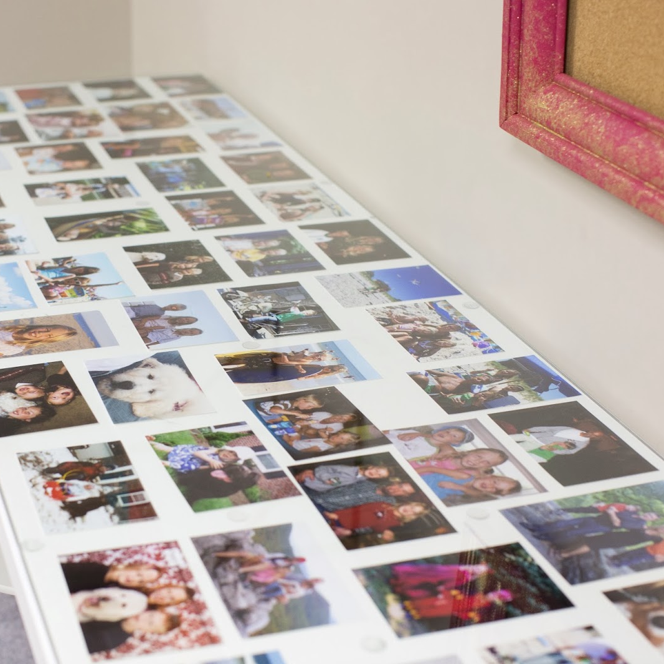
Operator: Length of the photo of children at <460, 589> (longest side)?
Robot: Probably 0.15 m.
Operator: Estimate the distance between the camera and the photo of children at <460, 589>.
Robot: Roughly 1.27 m.
